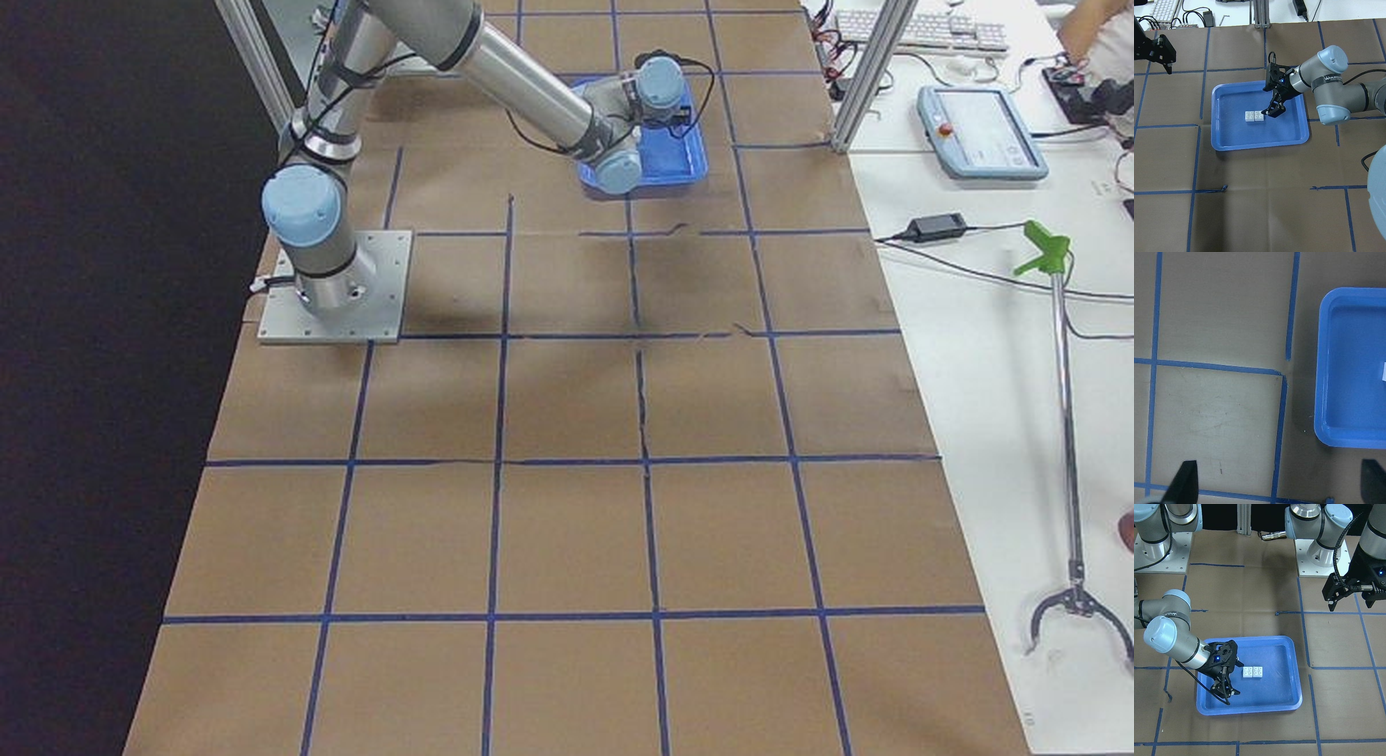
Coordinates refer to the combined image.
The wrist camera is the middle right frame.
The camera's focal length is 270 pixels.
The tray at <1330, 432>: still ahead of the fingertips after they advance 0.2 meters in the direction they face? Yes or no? Yes.
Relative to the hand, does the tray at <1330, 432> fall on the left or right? Right.
